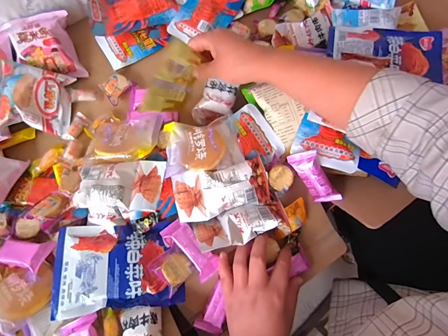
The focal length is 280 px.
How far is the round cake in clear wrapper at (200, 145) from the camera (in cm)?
41.5
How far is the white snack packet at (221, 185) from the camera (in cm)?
41.0
